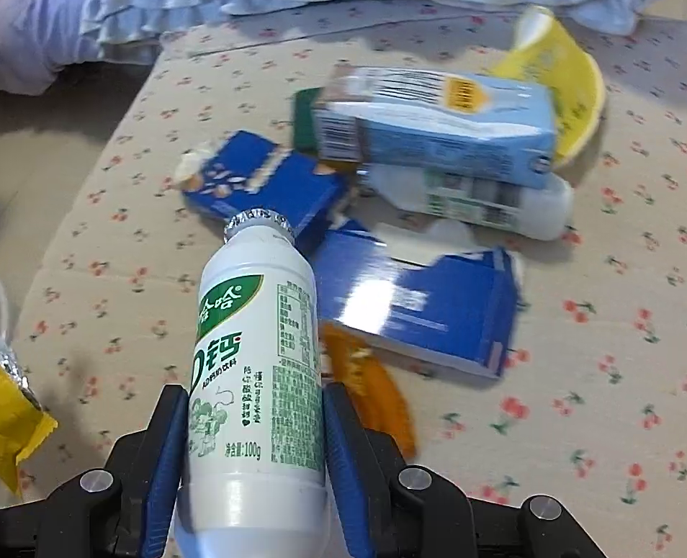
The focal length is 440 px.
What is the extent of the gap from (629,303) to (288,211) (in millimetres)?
193

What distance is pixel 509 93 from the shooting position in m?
0.20

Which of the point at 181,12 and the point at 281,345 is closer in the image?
the point at 281,345

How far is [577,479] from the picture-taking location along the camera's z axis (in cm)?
16.9

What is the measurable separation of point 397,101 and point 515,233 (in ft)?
0.32

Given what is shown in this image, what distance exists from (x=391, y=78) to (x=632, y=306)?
17.3 cm

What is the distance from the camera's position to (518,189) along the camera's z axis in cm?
20.6

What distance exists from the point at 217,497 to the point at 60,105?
4.485 feet

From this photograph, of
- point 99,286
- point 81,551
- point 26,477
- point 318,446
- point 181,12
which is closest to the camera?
point 81,551

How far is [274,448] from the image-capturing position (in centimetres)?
9.2

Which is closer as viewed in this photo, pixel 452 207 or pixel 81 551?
pixel 81 551

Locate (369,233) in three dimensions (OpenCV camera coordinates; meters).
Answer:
(0.014, -0.023, 0.229)

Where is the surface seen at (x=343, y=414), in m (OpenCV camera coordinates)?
(0.001, 0.032, 0.101)

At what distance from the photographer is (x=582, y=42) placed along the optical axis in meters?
0.30

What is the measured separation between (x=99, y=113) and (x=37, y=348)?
36.73 inches

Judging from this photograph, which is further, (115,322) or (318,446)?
(115,322)

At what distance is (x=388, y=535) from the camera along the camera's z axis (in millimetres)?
67

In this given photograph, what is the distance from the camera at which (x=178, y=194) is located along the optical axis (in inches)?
11.65

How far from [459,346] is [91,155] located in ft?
3.17

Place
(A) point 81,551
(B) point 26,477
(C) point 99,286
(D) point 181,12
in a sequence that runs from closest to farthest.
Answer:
(A) point 81,551, (B) point 26,477, (C) point 99,286, (D) point 181,12

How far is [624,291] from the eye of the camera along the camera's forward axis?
0.674ft

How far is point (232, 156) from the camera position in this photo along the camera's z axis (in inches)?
10.49

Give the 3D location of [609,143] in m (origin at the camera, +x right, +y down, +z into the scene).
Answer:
(0.183, -0.088, 0.250)
